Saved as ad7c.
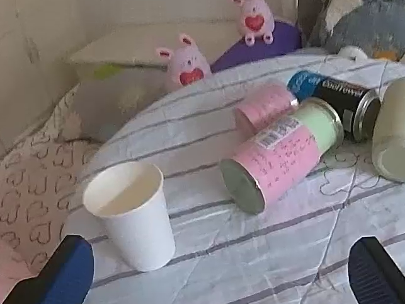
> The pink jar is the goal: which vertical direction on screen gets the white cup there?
up
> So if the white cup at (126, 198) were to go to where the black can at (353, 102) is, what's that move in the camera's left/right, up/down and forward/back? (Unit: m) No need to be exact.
right: 0.23 metres, up: 0.09 metres, forward: 0.09 metres
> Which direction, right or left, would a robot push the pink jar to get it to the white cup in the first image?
left
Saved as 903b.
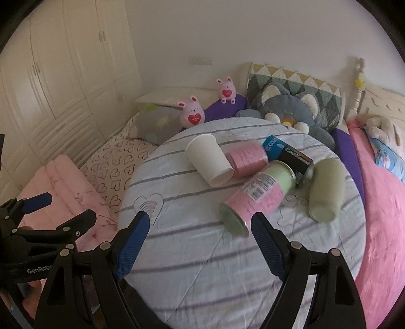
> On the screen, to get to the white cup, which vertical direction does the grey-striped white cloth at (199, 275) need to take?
up
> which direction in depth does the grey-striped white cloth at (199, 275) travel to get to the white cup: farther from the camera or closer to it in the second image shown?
farther
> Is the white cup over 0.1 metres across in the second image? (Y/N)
N
